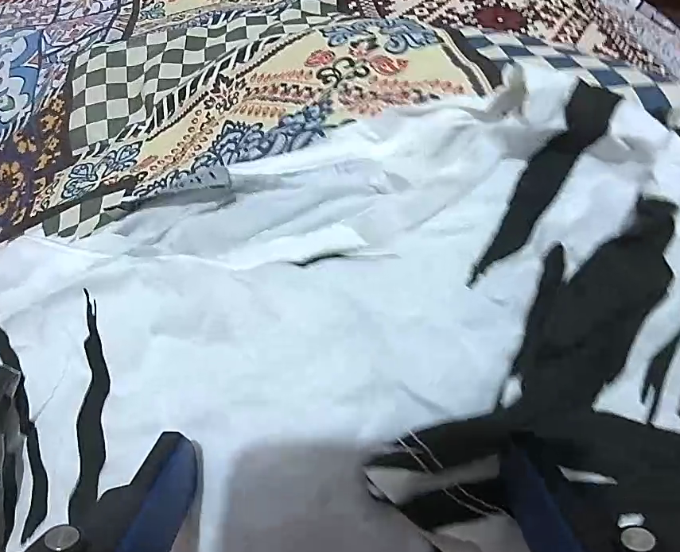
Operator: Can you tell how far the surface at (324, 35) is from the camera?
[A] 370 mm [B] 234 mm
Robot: [B]
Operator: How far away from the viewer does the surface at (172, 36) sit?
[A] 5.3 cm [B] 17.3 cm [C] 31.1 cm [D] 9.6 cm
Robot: [C]
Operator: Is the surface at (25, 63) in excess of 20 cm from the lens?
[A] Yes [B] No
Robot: [A]
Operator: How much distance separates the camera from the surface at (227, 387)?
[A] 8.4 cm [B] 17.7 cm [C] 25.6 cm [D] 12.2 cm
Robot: [D]
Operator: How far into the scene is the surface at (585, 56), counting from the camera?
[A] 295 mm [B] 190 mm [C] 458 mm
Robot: [B]
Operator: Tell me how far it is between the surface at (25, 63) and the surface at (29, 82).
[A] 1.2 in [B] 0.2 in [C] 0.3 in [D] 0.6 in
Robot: [A]
